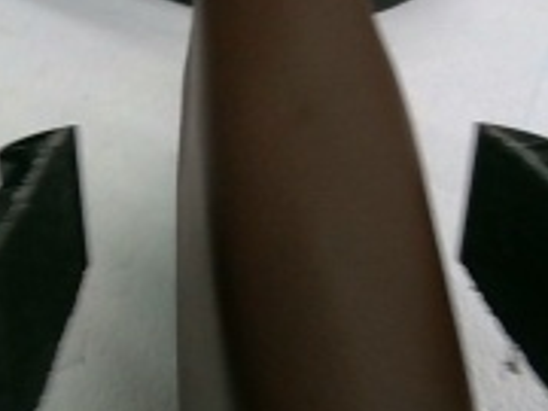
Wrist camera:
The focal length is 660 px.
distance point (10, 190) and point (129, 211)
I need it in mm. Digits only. 84
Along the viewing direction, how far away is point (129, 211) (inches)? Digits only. 6.7
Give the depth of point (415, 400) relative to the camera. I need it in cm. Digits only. 8.0
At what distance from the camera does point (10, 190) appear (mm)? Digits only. 88
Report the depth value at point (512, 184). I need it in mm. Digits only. 99
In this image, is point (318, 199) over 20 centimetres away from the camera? no
